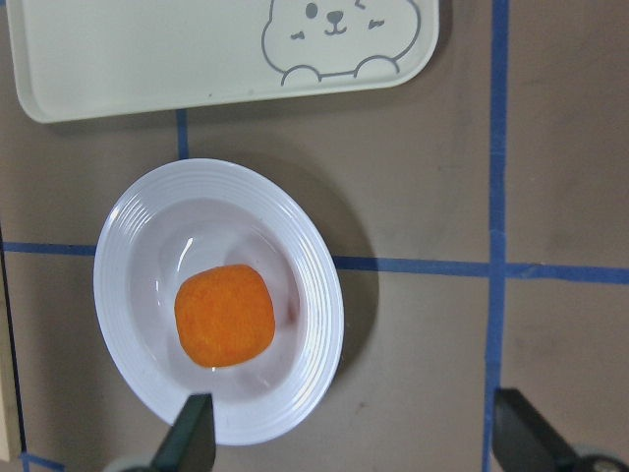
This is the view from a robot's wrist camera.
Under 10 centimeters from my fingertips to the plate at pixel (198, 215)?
No
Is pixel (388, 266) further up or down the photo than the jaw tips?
Up
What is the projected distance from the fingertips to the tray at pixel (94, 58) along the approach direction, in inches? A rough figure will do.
10 inches
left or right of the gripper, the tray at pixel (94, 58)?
Left
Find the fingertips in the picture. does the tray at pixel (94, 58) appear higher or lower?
Higher
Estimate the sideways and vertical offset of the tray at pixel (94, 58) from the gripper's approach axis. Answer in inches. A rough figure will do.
8 inches to the left / 7 inches up
